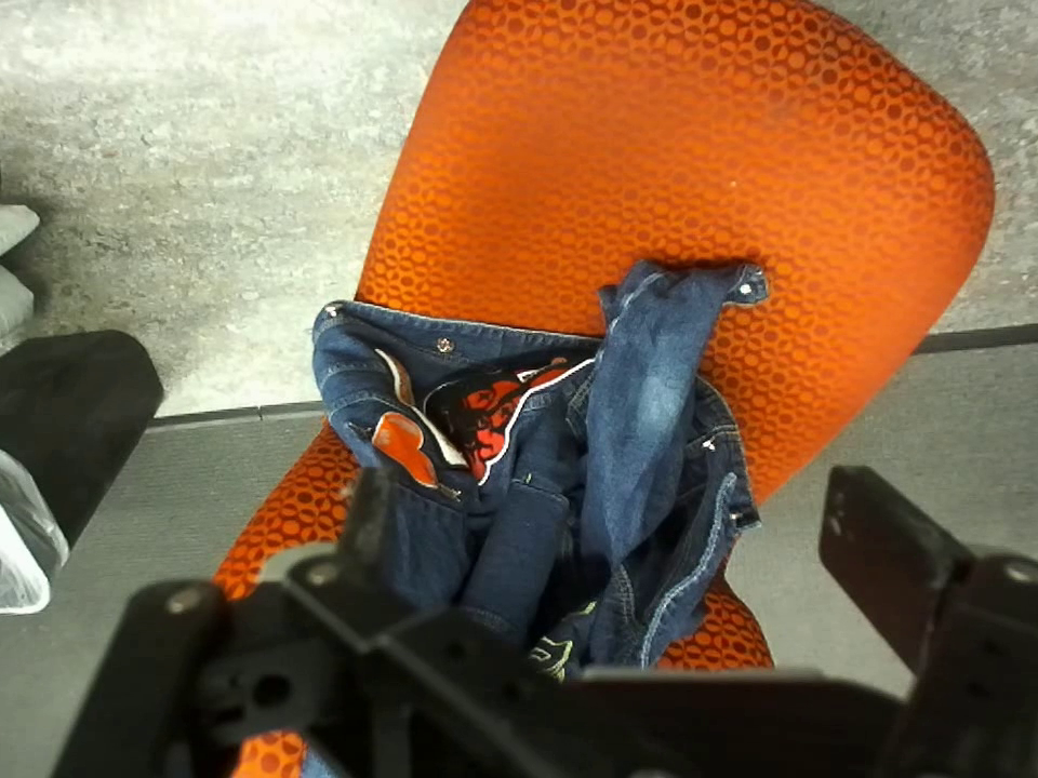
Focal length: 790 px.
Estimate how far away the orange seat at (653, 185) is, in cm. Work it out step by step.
Real span: about 49.5 cm
Edge pixels: (433, 74), (930, 325)
Span in pixels = sqrt((930 - 433)^2 + (325 - 74)^2) = 557 px
Depth = focal length * real span / span in pixels = 790 * 49.5 / 557 = 70.2 cm
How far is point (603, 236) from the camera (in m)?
0.72
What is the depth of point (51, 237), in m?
1.51
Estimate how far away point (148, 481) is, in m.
1.82
